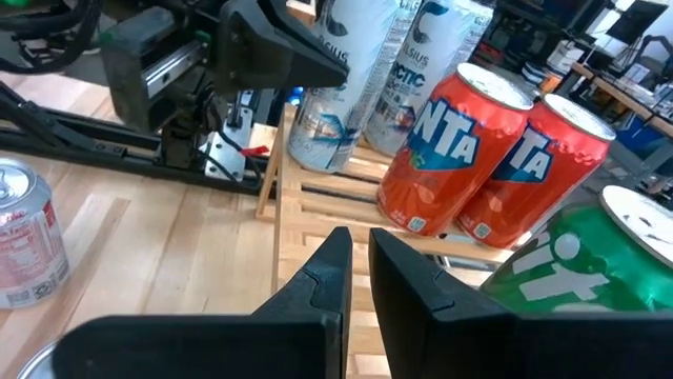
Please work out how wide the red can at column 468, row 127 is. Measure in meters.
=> 0.059 m wide.
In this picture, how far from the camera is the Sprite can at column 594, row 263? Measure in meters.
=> About 0.131 m from the camera.
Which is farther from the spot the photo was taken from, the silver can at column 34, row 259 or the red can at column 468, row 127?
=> The silver can is further away.
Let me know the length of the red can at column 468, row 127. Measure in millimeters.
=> I'd guess 124 mm.
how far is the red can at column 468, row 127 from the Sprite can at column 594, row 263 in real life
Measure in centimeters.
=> Just about 10.3 cm.
